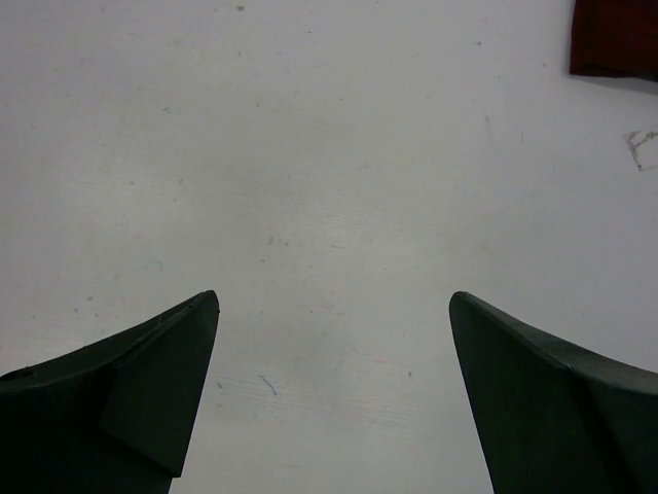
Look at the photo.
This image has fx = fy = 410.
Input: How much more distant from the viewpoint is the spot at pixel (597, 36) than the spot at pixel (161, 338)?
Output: 0.307 metres
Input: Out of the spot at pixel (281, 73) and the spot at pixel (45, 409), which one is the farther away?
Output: the spot at pixel (281, 73)
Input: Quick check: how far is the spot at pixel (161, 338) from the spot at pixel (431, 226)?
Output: 0.335 metres
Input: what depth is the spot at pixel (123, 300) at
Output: 0.367 metres
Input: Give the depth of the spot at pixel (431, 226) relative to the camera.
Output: 0.403 metres
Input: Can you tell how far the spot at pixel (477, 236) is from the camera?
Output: 0.408 metres
